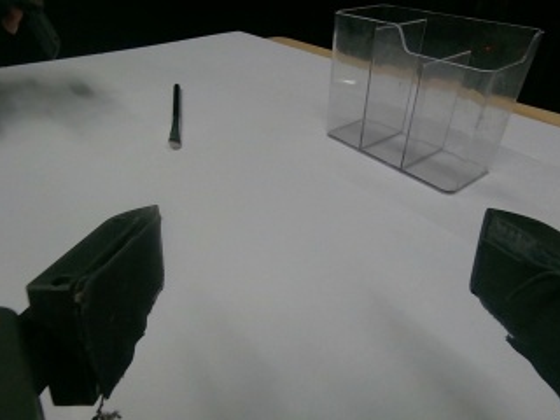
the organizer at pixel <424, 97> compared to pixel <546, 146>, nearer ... The organizer at pixel <424, 97>.
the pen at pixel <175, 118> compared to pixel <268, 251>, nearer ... Pixel <268, 251>.
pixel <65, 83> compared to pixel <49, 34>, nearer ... Pixel <49, 34>.
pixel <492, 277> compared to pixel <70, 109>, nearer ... Pixel <492, 277>.
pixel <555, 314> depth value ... 68 mm.
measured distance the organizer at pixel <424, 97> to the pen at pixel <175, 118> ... 219 mm.
